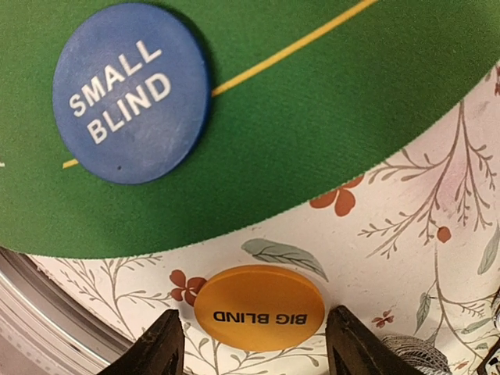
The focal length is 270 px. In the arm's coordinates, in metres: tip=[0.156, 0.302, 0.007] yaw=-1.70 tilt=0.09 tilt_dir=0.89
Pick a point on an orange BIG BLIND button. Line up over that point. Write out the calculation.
Orange BIG BLIND button: at (254, 308)
Spot straight below the gripper: (255, 322)
Gap right in the image ~ 0.000 m
Gap up in the image ~ 0.011 m
Image right, in the arm's axes = (cos(yaw), sin(yaw)) = (cos(-1.70), sin(-1.70)) = (-0.129, -0.992)
Image up, in the arm's axes = (-sin(yaw), cos(yaw)) = (0.992, -0.129)
Move = gap right * image right + gap up * image up = 0.000 * (-0.129, -0.992) + 0.011 * (0.992, -0.129) = (0.011, -0.001) m
Goal = tip + move = (0.156, 0.302) + (0.011, -0.001) = (0.167, 0.301) m
Length of the move = sqrt(0.011**2 + (-0.001)**2) = 0.011 m
Lined up already (within 0.02 m)? 0.011 < 0.02, so yes
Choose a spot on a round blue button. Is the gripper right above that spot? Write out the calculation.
Round blue button: at (130, 95)
Spot straight below the gripper: (255, 322)
Gap right in the image ~ -0.029 m
Gap up in the image ~ 0.083 m
Image right, in the arm's axes = (cos(yaw), sin(yaw)) = (cos(-1.70), sin(-1.70)) = (-0.129, -0.992)
Image up, in the arm's axes = (-sin(yaw), cos(yaw)) = (0.992, -0.129)
Move = gap right * image right + gap up * image up = -0.029 * (-0.129, -0.992) + 0.083 * (0.992, -0.129) = (0.086, 0.018) m
Goal = tip + move = (0.156, 0.302) + (0.086, 0.018) = (0.242, 0.320) m
Length of the move = sqrt(0.086**2 + 0.018**2) = 0.088 m
Lined up (within 0.02 m)? 0.088 >= 0.02, so no
